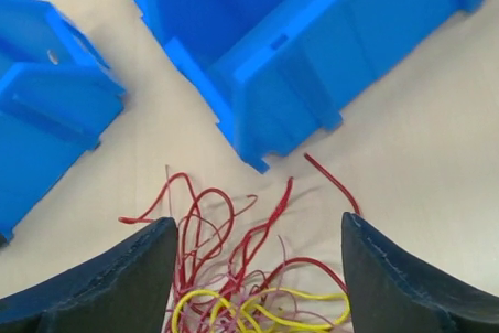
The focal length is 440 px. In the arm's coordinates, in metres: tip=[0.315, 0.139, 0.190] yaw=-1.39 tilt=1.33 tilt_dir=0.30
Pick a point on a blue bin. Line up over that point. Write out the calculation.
Blue bin: at (20, 95)
Spot straight below the gripper: (373, 294)
Error right in the image ≈ -0.246 m
Error up in the image ≈ 0.161 m
Image right, in the arm's axes = (cos(yaw), sin(yaw)) = (cos(-1.39), sin(-1.39)) = (0.180, -0.984)
Image up, in the arm's axes = (-sin(yaw), cos(yaw)) = (0.984, 0.180)
Move = error right × image right + error up × image up = -0.246 × (0.180, -0.984) + 0.161 × (0.984, 0.180) = (0.114, 0.271) m
Target = tip + move = (0.315, 0.139) + (0.114, 0.271) = (0.429, 0.410) m
Distance to move = √(0.114² + 0.271²) = 0.294 m
Lined up before the move (within 0.02 m)? 0.294 ≥ 0.02, so no
